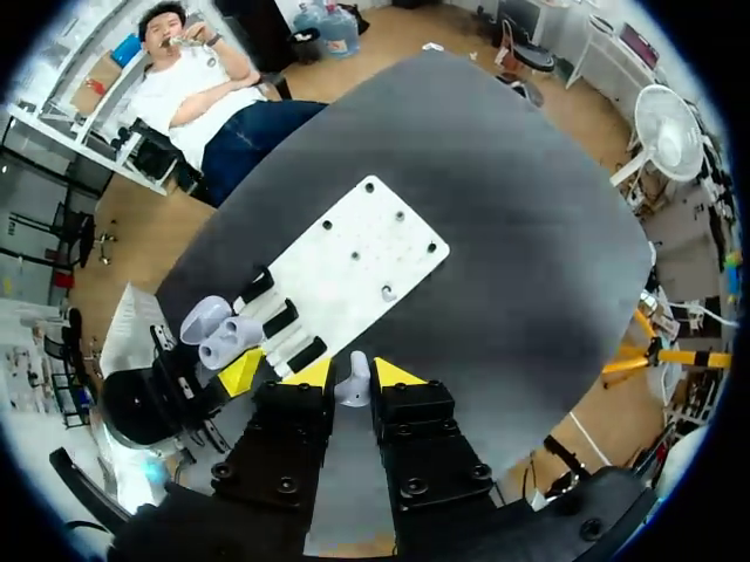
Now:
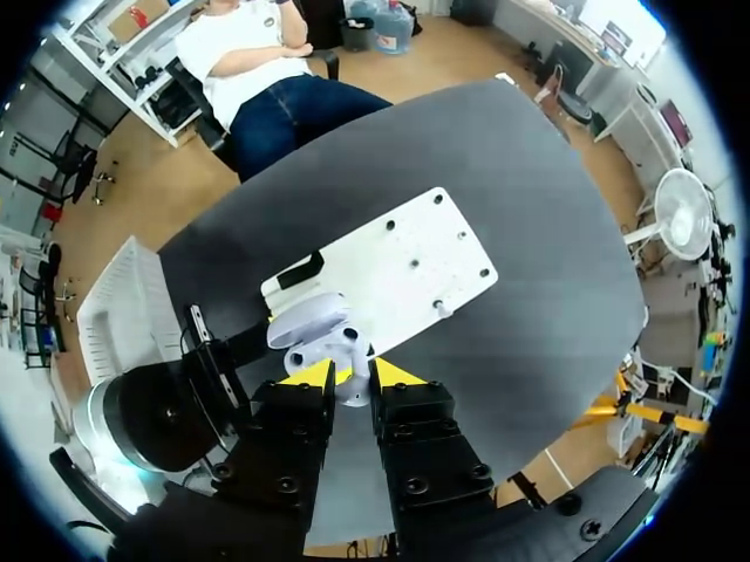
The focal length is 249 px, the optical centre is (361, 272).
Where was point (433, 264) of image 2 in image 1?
[375, 252]
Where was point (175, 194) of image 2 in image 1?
[175, 239]
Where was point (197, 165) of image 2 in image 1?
[190, 208]
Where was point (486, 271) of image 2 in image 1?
[433, 245]
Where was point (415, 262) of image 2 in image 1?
[355, 255]
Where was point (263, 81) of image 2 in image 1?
[219, 119]
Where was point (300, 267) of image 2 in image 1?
[257, 282]
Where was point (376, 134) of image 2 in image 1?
[309, 143]
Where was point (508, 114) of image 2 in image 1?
[440, 83]
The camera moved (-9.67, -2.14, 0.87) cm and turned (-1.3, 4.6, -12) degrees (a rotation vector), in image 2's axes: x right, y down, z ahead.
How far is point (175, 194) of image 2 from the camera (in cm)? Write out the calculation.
Same point in image 1: (175, 239)
Lens distortion: too large to triangulate
Depth ≈ 127.9 cm
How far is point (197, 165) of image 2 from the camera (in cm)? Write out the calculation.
Same point in image 1: (190, 208)
Lens distortion: too large to triangulate
Depth ≈ 129.8 cm
